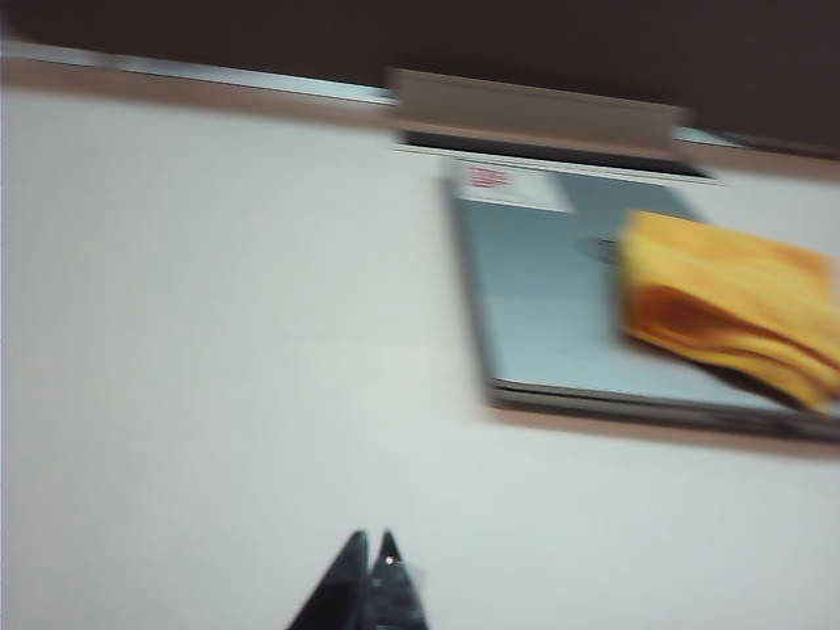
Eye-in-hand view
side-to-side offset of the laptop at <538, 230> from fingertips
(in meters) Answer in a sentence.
The left/right displacement of the laptop at <538, 230> relative to the tool tip is 0.090 meters right.

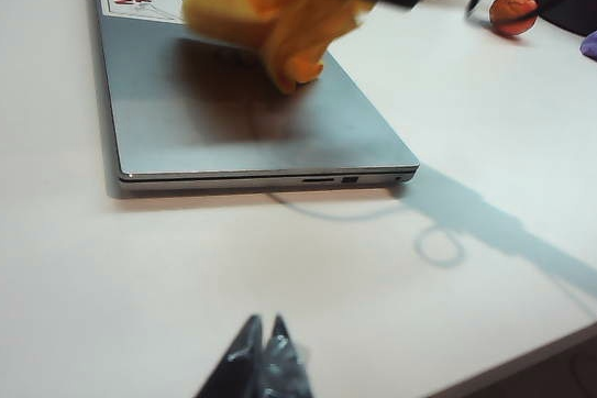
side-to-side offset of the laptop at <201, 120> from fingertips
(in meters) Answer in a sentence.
The left/right displacement of the laptop at <201, 120> relative to the tool tip is 0.076 meters left.

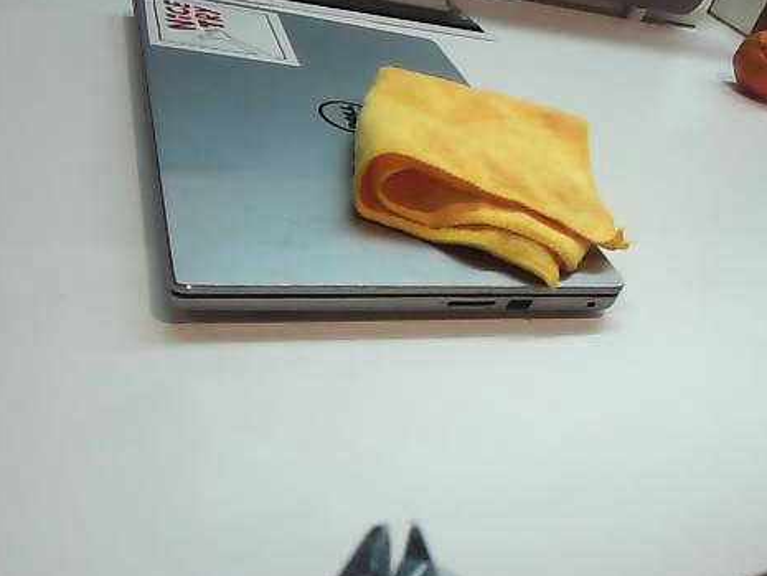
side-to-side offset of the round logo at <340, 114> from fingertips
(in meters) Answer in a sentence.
The left/right displacement of the round logo at <340, 114> relative to the tool tip is 0.073 meters left.

